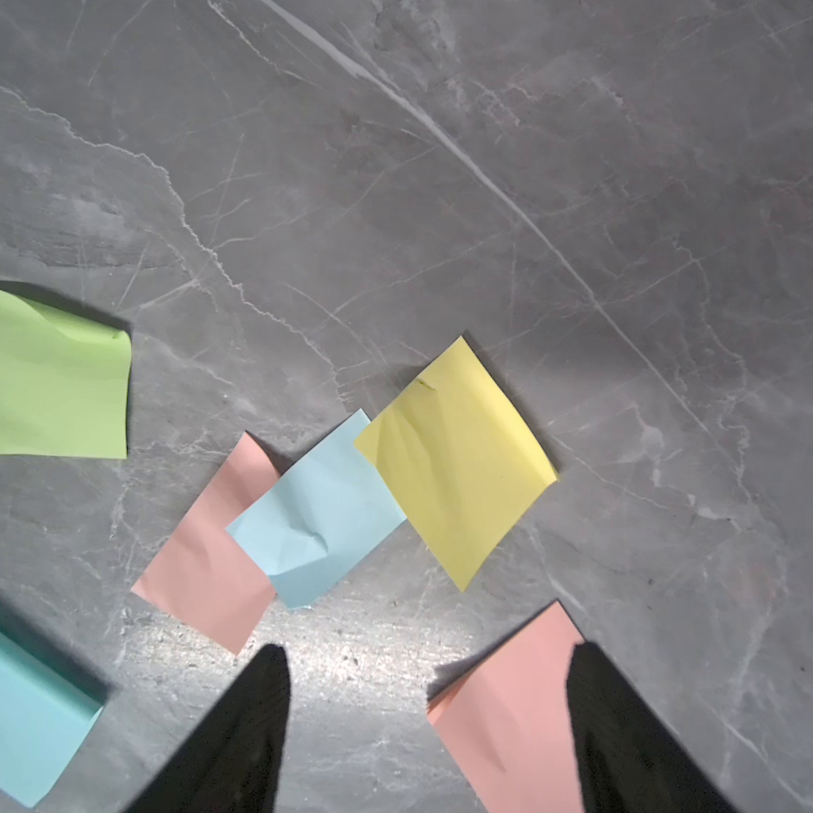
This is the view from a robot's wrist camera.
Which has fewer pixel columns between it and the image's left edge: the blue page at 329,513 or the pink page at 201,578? the pink page
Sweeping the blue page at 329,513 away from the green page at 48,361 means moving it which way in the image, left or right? right
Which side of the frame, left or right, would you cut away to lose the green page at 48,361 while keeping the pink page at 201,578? left
